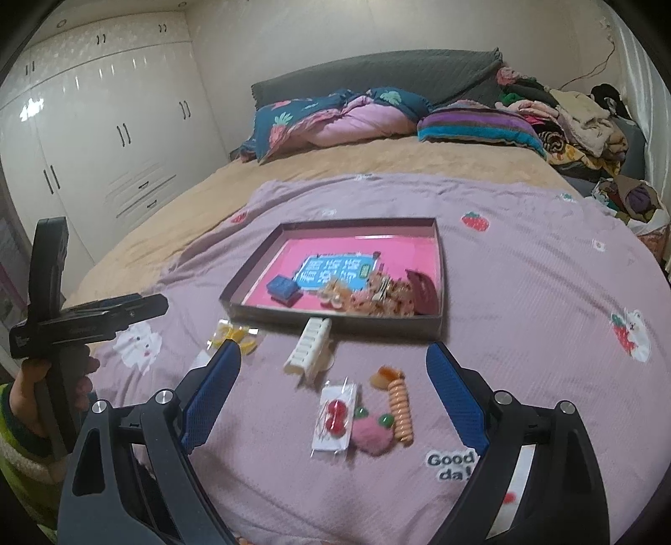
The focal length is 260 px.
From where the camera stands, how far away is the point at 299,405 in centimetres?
24.4

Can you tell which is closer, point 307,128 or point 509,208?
point 509,208

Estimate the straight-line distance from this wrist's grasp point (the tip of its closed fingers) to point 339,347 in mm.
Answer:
172

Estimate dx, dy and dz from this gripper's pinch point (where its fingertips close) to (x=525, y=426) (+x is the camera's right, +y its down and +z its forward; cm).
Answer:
(5.9, 1.1, -7.6)

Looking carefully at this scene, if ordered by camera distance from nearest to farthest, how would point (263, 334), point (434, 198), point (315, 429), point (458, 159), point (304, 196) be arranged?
point (315, 429) → point (263, 334) → point (434, 198) → point (304, 196) → point (458, 159)

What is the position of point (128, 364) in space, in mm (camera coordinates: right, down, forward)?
(-361, 157, 326)

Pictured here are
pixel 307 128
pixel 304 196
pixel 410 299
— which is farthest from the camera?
pixel 307 128

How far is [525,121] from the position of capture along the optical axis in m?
0.808

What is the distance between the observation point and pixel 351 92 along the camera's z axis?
1.261 m

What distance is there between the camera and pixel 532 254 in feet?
1.070

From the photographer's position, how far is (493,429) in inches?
2.30

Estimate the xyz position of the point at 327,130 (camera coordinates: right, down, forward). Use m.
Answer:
(-0.029, -0.754, 1.186)

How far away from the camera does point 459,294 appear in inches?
12.33

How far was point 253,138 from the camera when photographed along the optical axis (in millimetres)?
1483

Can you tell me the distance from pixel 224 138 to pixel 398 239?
9.483 feet

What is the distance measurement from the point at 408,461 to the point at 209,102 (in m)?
3.280

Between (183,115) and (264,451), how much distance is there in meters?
2.945

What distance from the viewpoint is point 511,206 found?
451 millimetres

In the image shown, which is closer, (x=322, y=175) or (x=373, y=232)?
(x=373, y=232)

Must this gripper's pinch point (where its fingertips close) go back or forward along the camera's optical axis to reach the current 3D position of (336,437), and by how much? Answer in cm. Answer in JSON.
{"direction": "forward", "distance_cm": 6.8}

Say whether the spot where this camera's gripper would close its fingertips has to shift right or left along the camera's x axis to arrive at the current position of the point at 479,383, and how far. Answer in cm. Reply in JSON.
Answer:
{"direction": "right", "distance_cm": 5.3}

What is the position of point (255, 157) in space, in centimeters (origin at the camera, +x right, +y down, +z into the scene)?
(-51.6, -77.9, 152.1)

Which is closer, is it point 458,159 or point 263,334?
point 263,334

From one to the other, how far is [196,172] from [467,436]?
2.908 metres

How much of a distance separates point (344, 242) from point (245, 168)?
120.0 cm

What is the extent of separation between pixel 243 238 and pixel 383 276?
0.344 meters

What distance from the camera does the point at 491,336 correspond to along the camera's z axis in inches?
9.86
